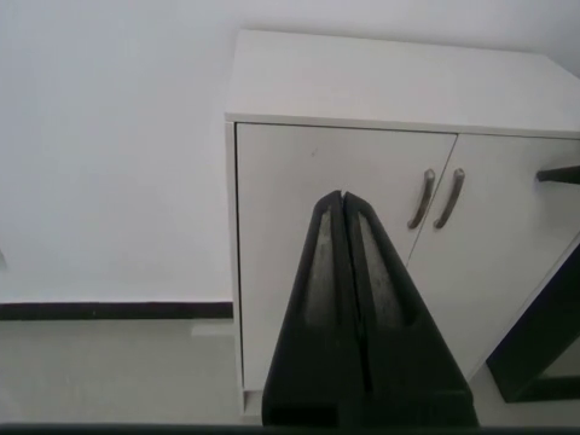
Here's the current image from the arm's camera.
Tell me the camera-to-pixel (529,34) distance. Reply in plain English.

Pixel (529,34) is at a depth of 55.3 cm.

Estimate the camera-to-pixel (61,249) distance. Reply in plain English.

The camera sees pixel (61,249) at a depth of 77.1 cm.

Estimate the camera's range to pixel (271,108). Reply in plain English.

The camera is separated from pixel (271,108) by 34.6 cm.

